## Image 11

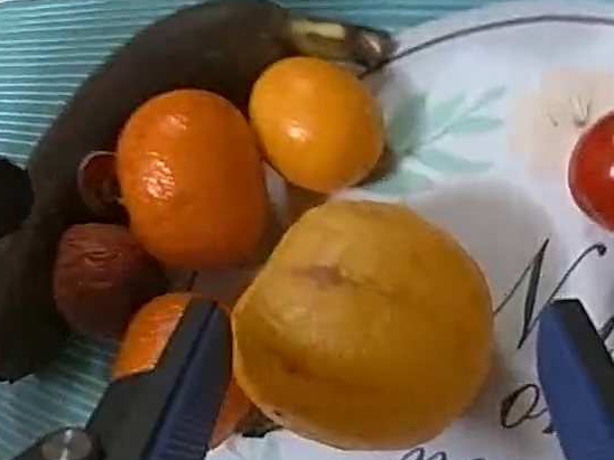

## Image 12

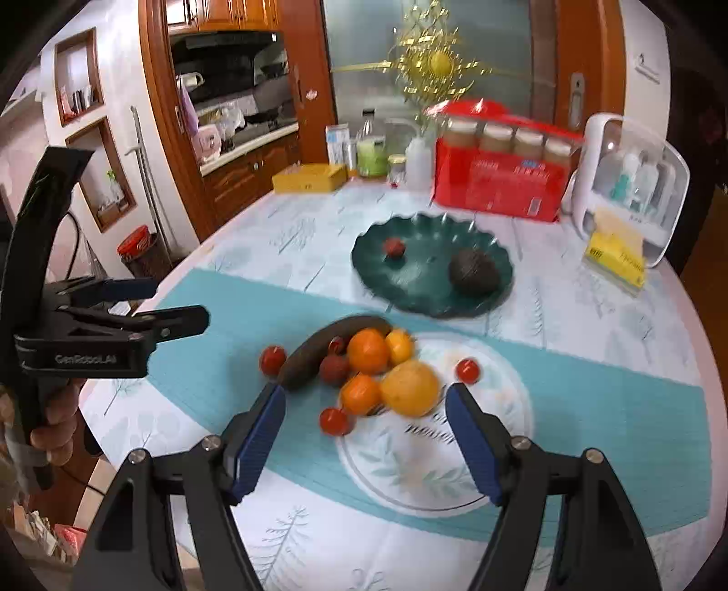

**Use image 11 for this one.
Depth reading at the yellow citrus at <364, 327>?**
11.4 centimeters

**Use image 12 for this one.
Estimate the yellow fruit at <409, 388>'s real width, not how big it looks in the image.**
5.4 centimeters

